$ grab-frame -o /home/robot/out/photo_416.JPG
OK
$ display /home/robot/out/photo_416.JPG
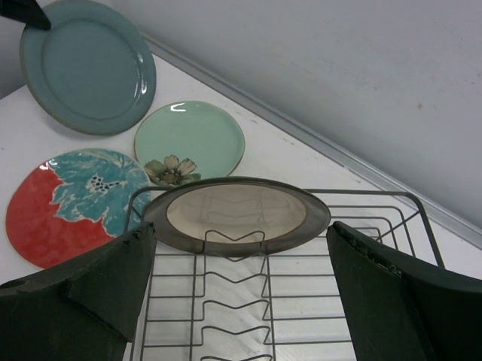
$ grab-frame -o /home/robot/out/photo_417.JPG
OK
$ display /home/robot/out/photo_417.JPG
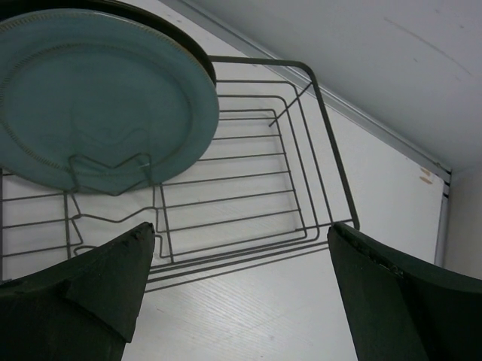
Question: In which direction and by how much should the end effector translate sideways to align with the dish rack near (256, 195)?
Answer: Right: 2 cm.

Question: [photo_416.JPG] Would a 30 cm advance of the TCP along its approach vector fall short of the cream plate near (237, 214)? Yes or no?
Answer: No.

